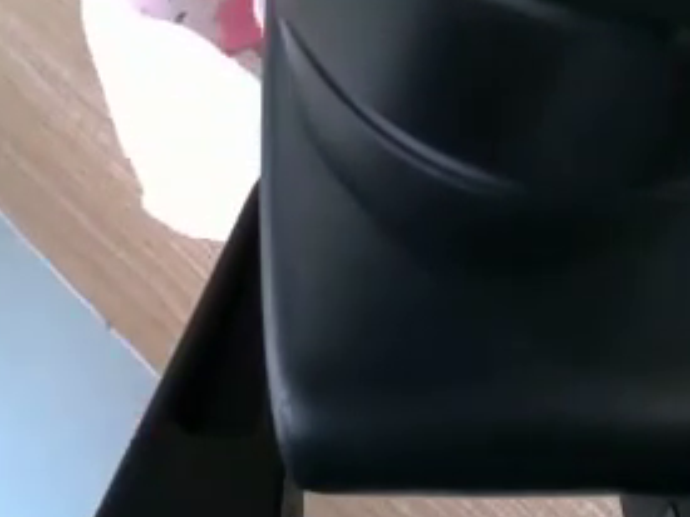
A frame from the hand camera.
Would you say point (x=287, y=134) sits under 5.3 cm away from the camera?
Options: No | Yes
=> No
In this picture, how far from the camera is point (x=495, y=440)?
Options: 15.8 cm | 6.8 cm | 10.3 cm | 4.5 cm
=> 6.8 cm
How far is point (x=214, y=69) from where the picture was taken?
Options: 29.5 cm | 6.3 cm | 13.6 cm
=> 29.5 cm
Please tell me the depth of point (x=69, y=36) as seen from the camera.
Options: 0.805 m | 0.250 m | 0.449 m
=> 0.449 m
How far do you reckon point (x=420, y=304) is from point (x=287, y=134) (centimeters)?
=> 1.9 cm.
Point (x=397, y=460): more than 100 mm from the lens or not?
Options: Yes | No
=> No
